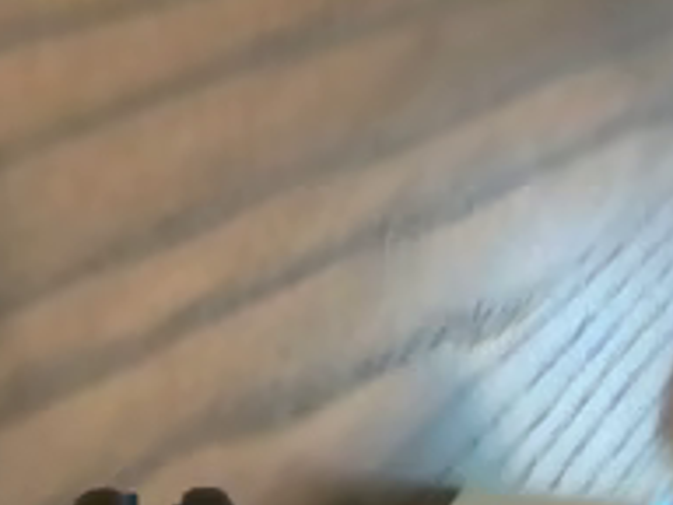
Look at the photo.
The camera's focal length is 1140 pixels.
What depth would a depth sensor at the camera report for the surface at (520, 489)? Answer: Seen from the camera, the surface at (520, 489) lies at a depth of 7.6 inches.
i need the depth for the surface at (110, 387) Answer: The distance from the camera to the surface at (110, 387) is 5.3 inches.
what depth is the surface at (106, 398) at Answer: The surface at (106, 398) appears at a camera distance of 5.3 inches.
camera to the surface at (148, 405) distance pls Answer: The z-distance from the camera to the surface at (148, 405) is 5.5 inches.
Determine whether the surface at (106, 26) or the surface at (394, 194) is closer to the camera. Answer: From the camera's viewpoint, the closer of the surface at (106, 26) and the surface at (394, 194) is the surface at (106, 26).
